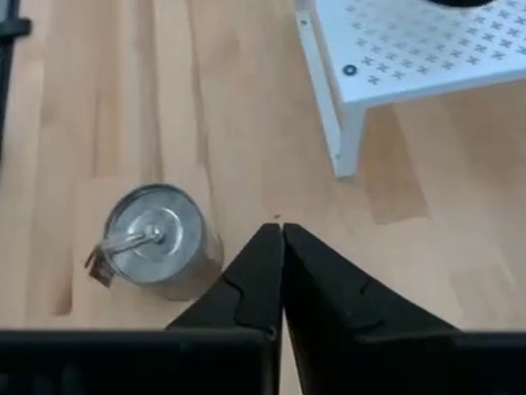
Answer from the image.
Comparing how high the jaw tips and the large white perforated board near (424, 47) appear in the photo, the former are lower.
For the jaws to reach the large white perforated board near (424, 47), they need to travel 11 centimeters right, 3 centimeters up and 20 centimeters forward.
